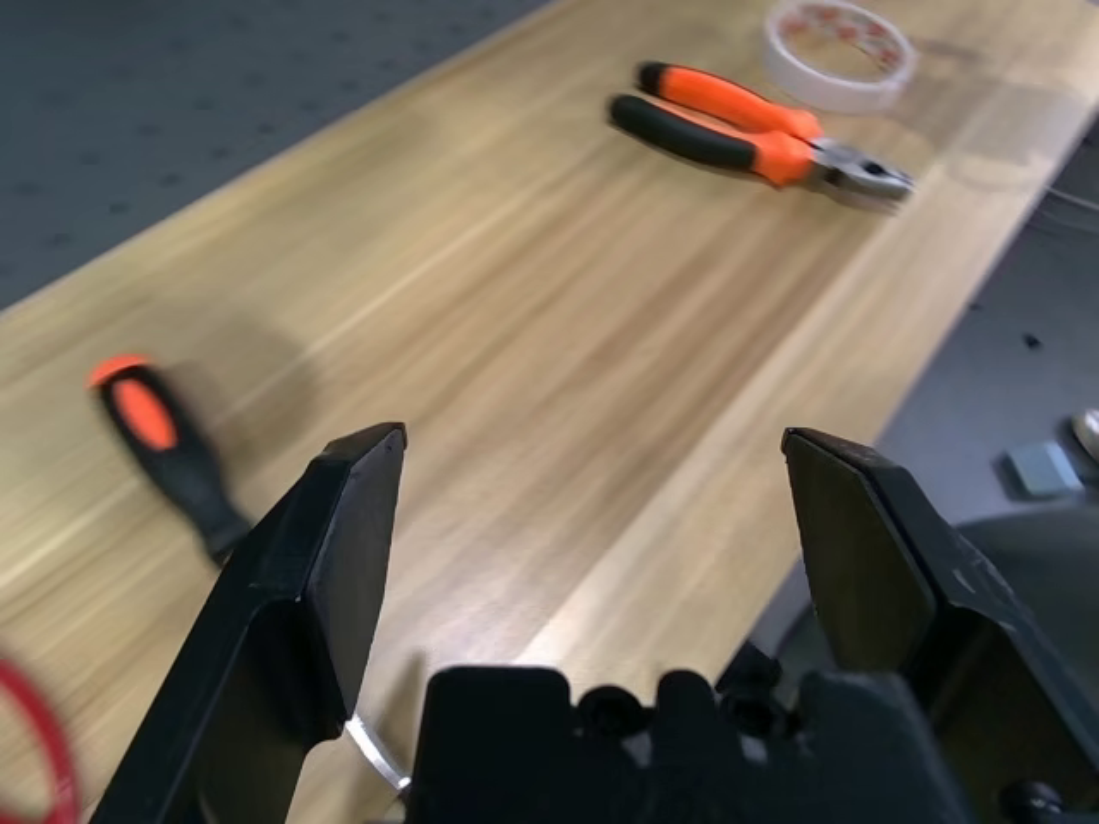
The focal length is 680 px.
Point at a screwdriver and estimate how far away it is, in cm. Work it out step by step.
Location: (163, 450)
Edges: (147, 473), (202, 433)
Apparent size = sqrt((202 - 147)^2 + (473 - 433)^2) = 68 px
Real size: about 2.1 cm
Depth = focal length * real size / apparent size = 680 * 2.1 / 68 = 21.0 cm
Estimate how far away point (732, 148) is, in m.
0.326
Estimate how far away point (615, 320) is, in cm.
28.2
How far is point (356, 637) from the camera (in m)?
0.097
